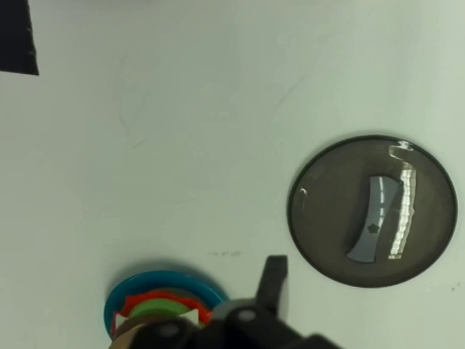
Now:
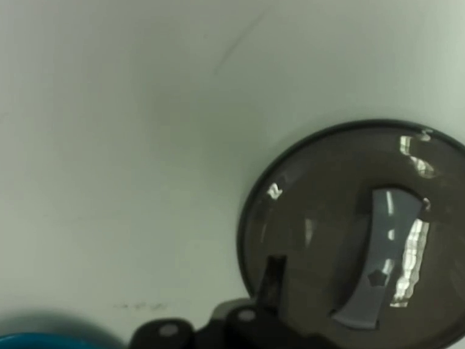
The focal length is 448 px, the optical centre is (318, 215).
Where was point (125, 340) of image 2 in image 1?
[214, 276]
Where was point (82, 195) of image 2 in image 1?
[192, 184]
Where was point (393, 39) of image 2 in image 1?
[379, 90]
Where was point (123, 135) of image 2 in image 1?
[219, 148]
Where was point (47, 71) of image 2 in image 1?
[175, 112]
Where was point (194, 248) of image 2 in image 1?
[260, 215]
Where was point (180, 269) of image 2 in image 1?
[250, 229]
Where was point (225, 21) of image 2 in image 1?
[281, 82]
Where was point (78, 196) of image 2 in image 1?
[189, 185]
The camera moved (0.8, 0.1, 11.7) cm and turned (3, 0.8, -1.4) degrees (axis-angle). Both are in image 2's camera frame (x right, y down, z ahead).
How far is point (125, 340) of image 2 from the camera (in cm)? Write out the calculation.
Same point in image 1: (214, 276)
Lens distortion: small
With the camera's turn undone = (214, 276) rotated by (-3, -0.8, 1.4) degrees = (205, 298)
Parallax in x = 205 - 125 = 80 px
Pixels from centre = 205 - 318 = -113 px
Depth = (focal length * move right - pixels from centre * move ahead) / parallax = (448 * 0.8 - (-113) * 11.7) / 80 = (358.4 - (-1322.1)) / 80 = 1680.5 / 80 = 21.0 cm
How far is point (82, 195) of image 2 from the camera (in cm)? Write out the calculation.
Same point in image 1: (192, 184)
Lens distortion: small
With the camera's turn undone = (192, 184) rotated by (-3, -0.8, 1.4) degrees = (186, 204)
Parallax in x = 186 - 82 = 104 px
Pixels from centre = 186 - 318 = -132 px
Depth = (focal length * move right - pixels from centre * move ahead) / parallax = (448 * 0.8 - (-132) * 11.7) / 104 = (358.4 - (-1544.4)) / 104 = 1902.8 / 104 = 18.3 cm
